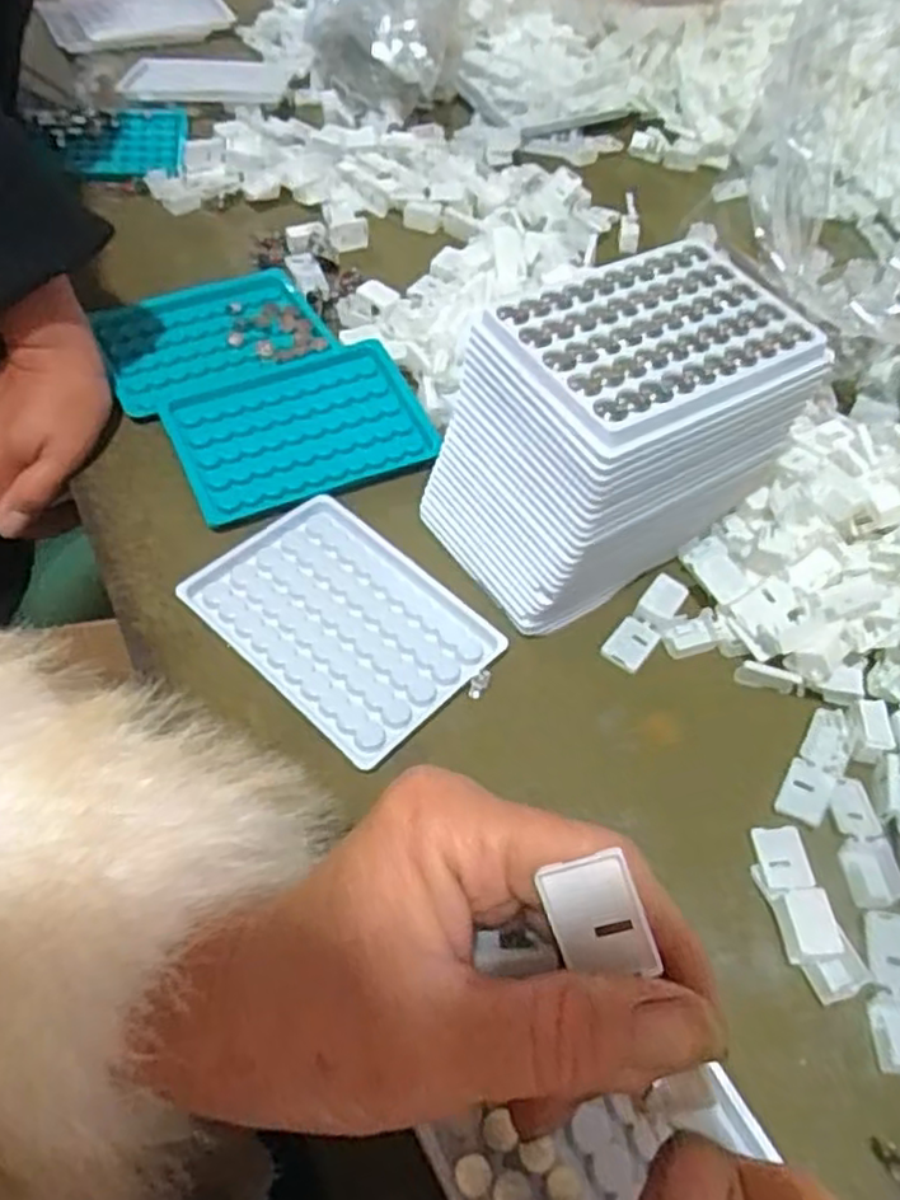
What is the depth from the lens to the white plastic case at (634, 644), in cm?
42.2
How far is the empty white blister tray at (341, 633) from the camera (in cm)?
41.7
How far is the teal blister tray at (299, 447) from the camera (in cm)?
48.5
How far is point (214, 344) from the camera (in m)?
0.527
